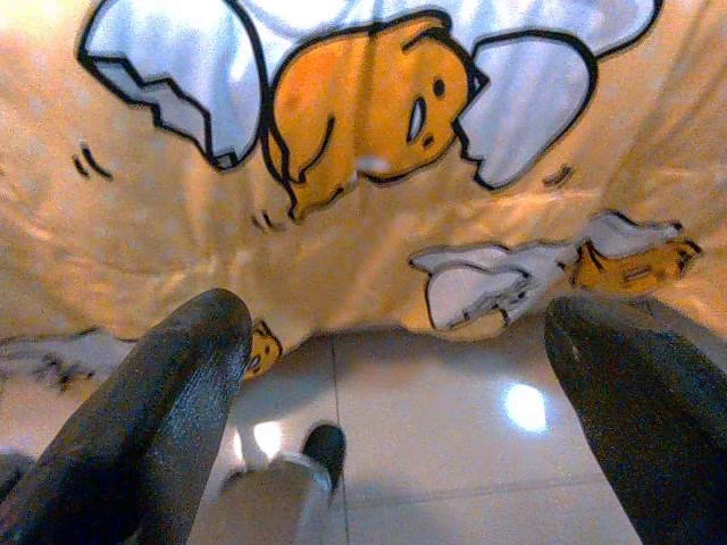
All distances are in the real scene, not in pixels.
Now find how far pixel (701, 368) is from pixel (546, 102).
The actual distance between pixel (546, 102) and pixel (701, 368) is close to 10.1 in.
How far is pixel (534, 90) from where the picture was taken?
Pixel (534, 90) appears at a camera distance of 11.0 in.
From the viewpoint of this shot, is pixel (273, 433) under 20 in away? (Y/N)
N.
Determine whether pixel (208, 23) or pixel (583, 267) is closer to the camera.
Comparing pixel (208, 23) and pixel (583, 267), the smaller distance from the camera belongs to pixel (208, 23).
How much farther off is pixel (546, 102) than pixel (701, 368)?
From the camera, pixel (546, 102) is more distant than pixel (701, 368) by 8.5 in.
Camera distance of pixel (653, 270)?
The camera sees pixel (653, 270) at a depth of 19.5 in.
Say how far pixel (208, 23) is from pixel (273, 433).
The direct distance between pixel (208, 23) and pixel (273, 433) works out to 22.8 in.
